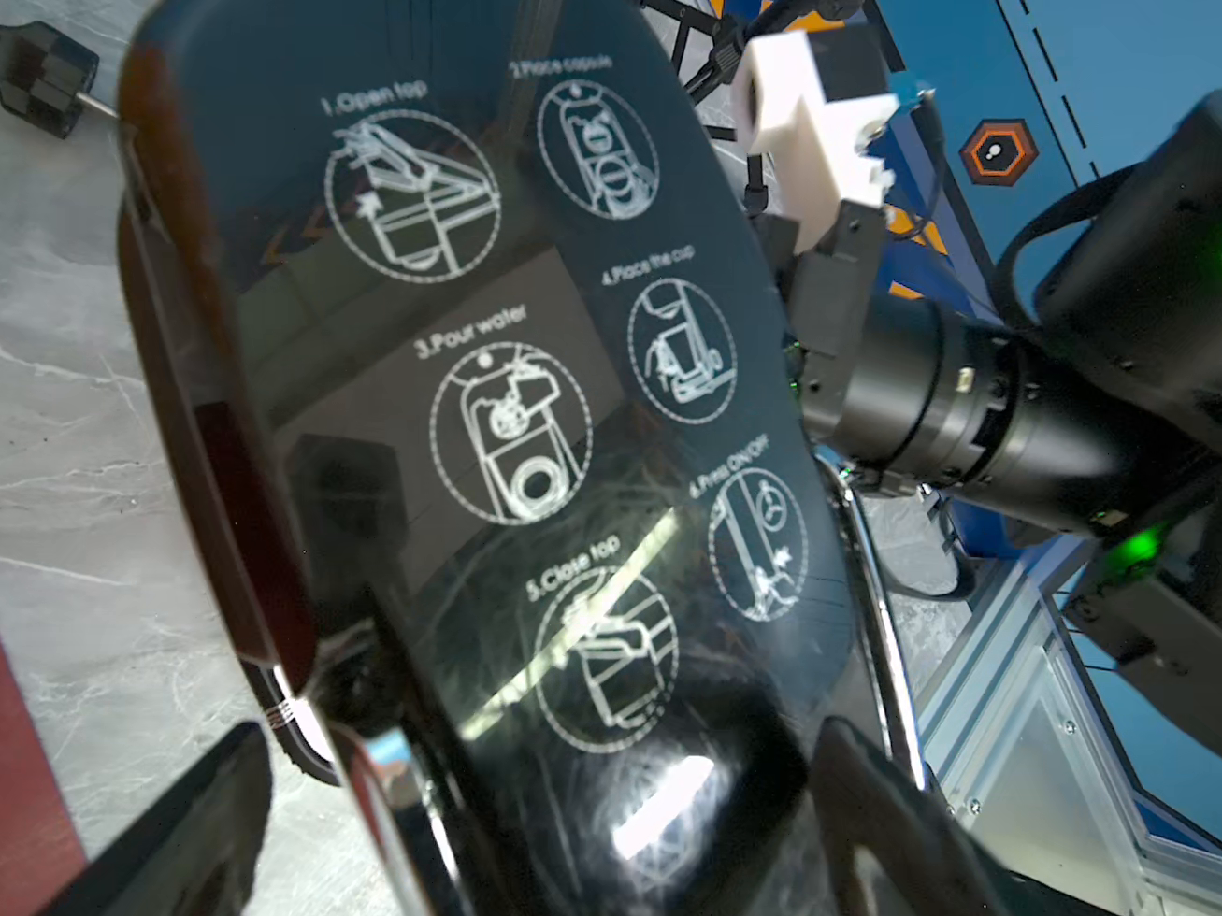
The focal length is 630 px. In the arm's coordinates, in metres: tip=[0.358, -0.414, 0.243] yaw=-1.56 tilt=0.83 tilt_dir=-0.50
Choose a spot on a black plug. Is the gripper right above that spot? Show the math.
Black plug: at (43, 68)
Spot straight below the gripper: (545, 752)
Offset right in the picture ≈ -0.123 m
Offset up in the picture ≈ 0.203 m
Picture right, in the arm's axes = (cos(yaw), sin(yaw)) = (cos(-1.56), sin(-1.56)) = (0.011, -1.000)
Picture up, in the arm's axes = (-sin(yaw), cos(yaw)) = (1.000, 0.011)
Move = offset right * picture right + offset up * picture up = -0.123 * (0.011, -1.000) + 0.203 * (1.000, 0.011) = (0.202, 0.125) m
Goal = tip + move = (0.358, -0.414) + (0.202, 0.125) = (0.560, -0.289) m
Distance to move = sqrt(0.202^2 + 0.125^2) = 0.238 m
Lined up (within 0.02 m)? 0.238 >= 0.02, so no
